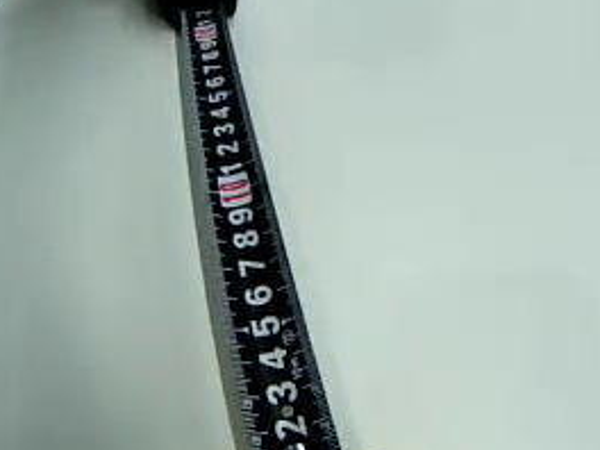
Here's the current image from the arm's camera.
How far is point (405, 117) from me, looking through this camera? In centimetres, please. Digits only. 20.2
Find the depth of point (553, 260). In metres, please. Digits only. 0.163
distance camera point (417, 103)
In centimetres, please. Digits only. 20.7
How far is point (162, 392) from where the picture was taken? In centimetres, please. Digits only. 14.0
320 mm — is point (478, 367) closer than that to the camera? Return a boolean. True
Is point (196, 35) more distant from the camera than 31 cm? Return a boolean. False
